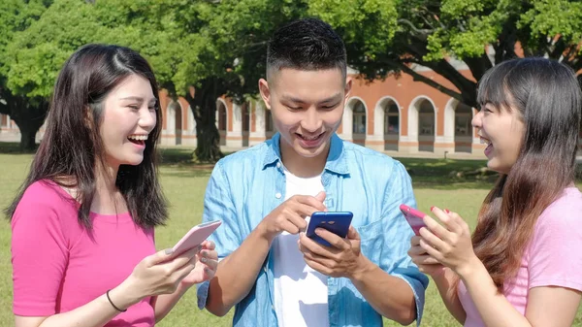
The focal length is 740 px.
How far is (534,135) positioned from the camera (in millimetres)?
2660

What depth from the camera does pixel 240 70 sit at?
2473 cm

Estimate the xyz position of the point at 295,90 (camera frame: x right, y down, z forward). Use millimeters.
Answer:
(16, -262, 2670)

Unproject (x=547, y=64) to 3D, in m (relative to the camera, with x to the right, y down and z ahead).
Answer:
(0.96, -0.37, 2.76)

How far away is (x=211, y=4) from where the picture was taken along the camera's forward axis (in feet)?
69.6

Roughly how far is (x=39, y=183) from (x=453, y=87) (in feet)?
121

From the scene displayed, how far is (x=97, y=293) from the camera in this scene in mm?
2596

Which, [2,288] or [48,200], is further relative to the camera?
[2,288]

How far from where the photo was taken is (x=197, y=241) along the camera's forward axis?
247 cm

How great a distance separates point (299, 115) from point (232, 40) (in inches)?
730

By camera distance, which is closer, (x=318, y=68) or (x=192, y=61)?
(x=318, y=68)

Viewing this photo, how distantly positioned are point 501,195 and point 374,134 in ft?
135

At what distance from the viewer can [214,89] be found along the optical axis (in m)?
30.8

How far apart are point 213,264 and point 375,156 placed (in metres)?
0.76

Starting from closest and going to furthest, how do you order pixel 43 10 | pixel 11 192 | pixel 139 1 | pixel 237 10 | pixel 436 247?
pixel 436 247 < pixel 11 192 < pixel 237 10 < pixel 139 1 < pixel 43 10

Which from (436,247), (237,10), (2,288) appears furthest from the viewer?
(237,10)

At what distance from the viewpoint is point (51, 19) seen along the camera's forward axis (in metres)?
30.4

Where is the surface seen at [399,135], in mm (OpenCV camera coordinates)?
(6264, -1629, 42875)

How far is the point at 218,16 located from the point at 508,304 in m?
18.8

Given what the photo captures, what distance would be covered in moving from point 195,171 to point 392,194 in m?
23.2

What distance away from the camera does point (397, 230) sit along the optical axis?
2787 millimetres

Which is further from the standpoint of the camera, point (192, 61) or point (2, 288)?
point (192, 61)

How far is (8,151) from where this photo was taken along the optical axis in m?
37.8
